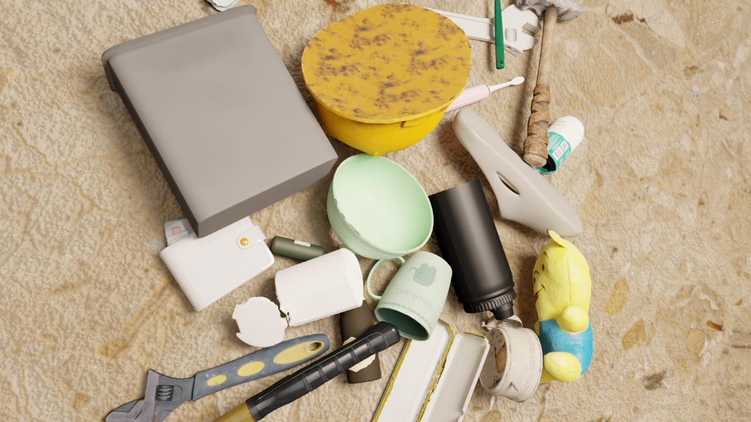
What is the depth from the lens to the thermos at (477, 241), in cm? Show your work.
Edges: (452, 187), (497, 319)
Real size across the view ≈ 20.2 cm
Size in pixels = √((497 - 452)² + (319 - 187)²) = 139 px
Focal length ≈ 540 px
Depth = focal length × real size / size in pixels = 540 × 20.2 / 139 = 78.5 cm
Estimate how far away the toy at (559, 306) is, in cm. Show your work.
Edges: (555, 232), (560, 382)
Real size across the view ≈ 22.0 cm
Size in pixels = √((560 - 555)² + (382 - 232)²) = 150 px
Depth = focal length × real size / size in pixels = 540 × 22.0 / 150 = 79.2 cm
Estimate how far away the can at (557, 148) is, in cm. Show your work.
Edges: (578, 119), (535, 169)
Real size across the view ≈ 10.7 cm
Size in pixels = √((578 - 535)² + (169 - 119)²) = 66 px
Depth = focal length × real size / size in pixels = 540 × 10.7 / 66 = 87.5 cm
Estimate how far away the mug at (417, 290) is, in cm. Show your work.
Edges: (440, 256), (400, 335)
Real size across the view ≈ 12.2 cm
Size in pixels = √((440 - 400)² + (335 - 256)²) = 89 px
Depth = focal length × real size / size in pixels = 540 × 12.2 / 89 = 74.0 cm
